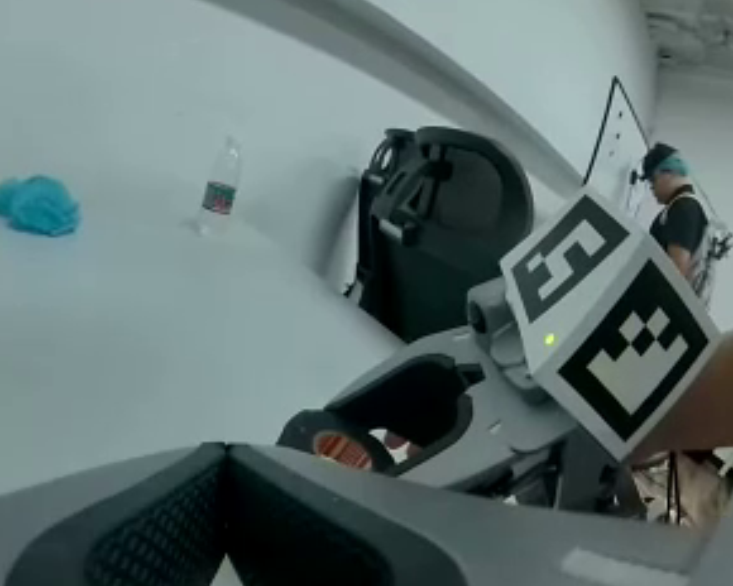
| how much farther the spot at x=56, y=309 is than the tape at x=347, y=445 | 106mm |
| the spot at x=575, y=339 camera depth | 133mm |
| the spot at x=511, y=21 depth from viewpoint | 1571mm |
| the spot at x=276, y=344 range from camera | 492mm |
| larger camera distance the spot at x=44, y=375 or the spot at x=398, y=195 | the spot at x=398, y=195 |
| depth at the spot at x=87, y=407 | 246mm |
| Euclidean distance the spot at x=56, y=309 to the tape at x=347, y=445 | 353mm |
